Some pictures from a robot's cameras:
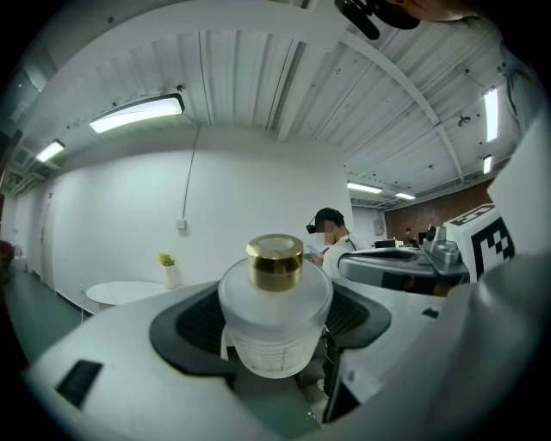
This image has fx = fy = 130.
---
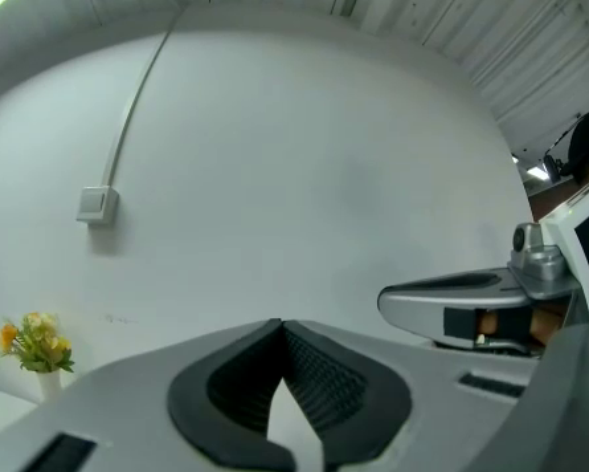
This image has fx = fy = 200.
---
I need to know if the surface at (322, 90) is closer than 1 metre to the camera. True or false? True.
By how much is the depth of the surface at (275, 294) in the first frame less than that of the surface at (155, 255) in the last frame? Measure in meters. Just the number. 0.31
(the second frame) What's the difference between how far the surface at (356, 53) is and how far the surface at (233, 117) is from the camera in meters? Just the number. 0.22
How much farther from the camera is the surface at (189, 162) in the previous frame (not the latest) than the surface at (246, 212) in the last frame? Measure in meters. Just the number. 0.73
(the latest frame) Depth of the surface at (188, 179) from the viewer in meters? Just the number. 0.45
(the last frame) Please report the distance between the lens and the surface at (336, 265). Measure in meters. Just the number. 0.47
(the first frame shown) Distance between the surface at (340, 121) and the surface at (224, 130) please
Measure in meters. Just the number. 1.49
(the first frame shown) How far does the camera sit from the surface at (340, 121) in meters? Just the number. 1.36
